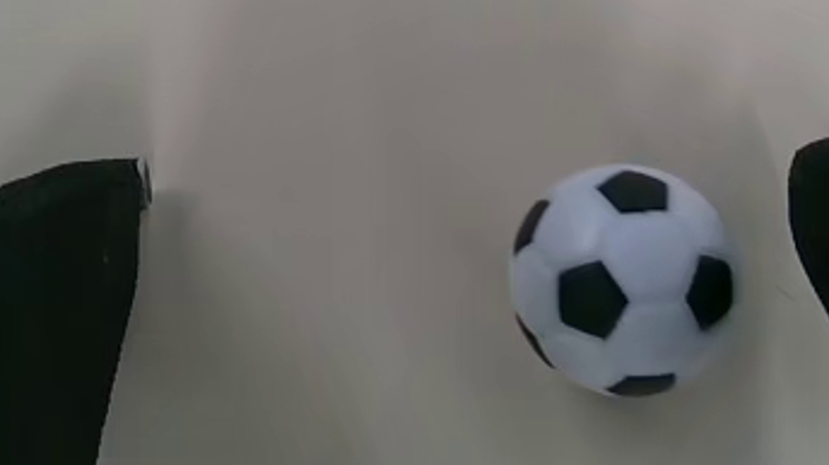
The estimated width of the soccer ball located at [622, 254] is 0.9 inches.
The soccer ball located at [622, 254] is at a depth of 3.8 inches.
